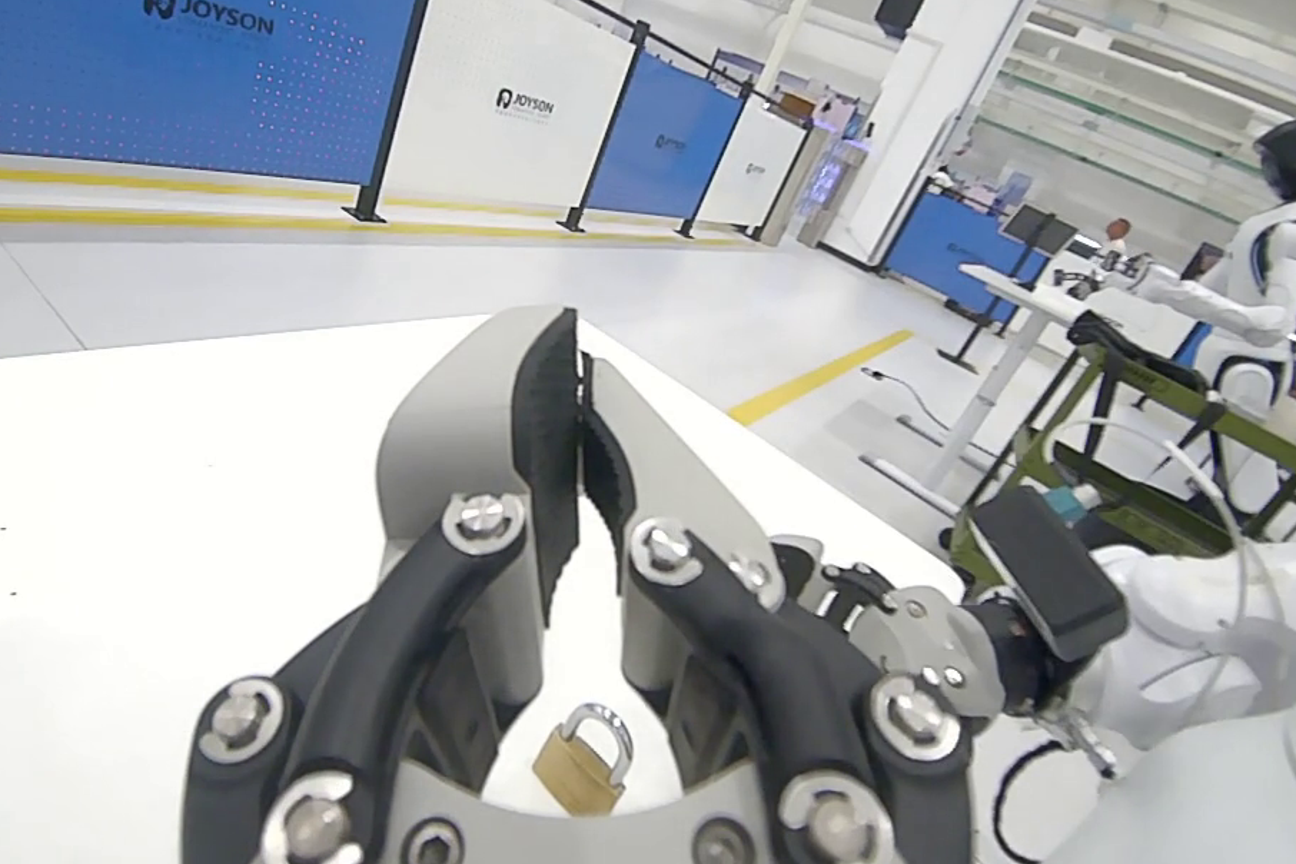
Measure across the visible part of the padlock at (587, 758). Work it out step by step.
Actual span ≈ 4.4 cm
Edges: (557, 726), (621, 795)
Span in pixels = √((621 - 557)² + (795 - 726)²) = 94 px
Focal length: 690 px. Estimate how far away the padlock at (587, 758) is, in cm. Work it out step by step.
Distance from the camera = focal length · actual span / span in pixels = 690 · 4.4 / 94 = 32.3 cm
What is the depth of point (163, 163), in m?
2.11
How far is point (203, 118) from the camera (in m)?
2.13
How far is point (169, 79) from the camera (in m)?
1.99
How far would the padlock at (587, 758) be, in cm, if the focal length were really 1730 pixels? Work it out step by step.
Distance from the camera = focal length · actual span / span in pixels = 1730 · 4.4 / 94 = 81.0 cm
